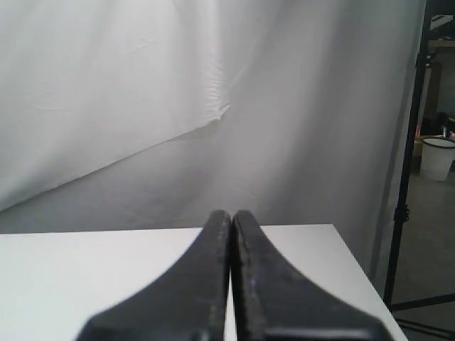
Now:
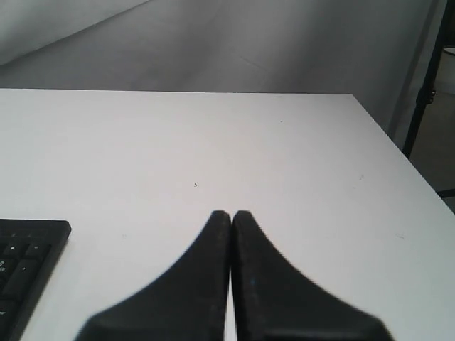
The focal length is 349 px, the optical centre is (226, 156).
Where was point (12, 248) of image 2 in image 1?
out of view
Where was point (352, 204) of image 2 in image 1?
out of view
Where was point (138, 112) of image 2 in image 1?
[145, 257]
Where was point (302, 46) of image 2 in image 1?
[286, 174]
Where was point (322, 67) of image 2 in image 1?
[306, 190]
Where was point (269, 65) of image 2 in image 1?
[259, 190]
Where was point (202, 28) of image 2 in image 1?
[200, 164]
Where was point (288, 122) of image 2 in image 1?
hidden
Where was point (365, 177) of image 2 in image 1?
hidden
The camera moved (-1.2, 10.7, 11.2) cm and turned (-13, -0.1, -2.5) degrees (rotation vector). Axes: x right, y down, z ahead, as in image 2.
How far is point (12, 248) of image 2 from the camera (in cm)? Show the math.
Same point in image 1: out of view, so can't triangulate
Estimated depth ≈ 31.6 cm
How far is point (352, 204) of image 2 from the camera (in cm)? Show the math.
Same point in image 1: out of view, so can't triangulate
Estimated depth ≈ 41.1 cm
